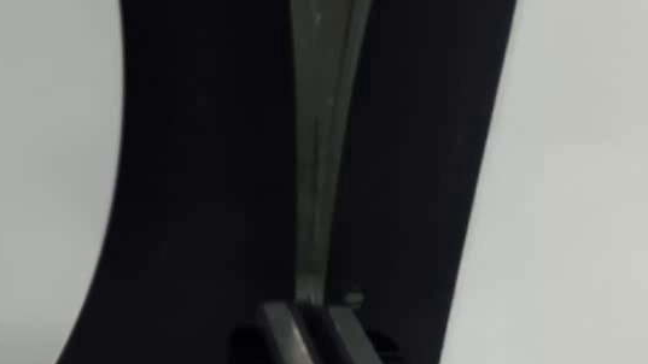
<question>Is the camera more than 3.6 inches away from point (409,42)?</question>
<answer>yes</answer>
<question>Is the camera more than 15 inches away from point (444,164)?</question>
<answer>no</answer>
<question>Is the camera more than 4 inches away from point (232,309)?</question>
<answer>yes</answer>
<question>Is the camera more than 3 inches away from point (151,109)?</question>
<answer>yes</answer>
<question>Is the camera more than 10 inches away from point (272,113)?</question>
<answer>no</answer>
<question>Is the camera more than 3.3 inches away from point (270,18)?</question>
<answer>yes</answer>
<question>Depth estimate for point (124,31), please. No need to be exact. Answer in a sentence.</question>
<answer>In this image, the depth of point (124,31) is roughly 6 inches.</answer>
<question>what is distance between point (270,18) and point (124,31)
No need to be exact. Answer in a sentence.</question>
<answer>The estimated distance from point (124,31) to point (270,18) is 1 inch.</answer>
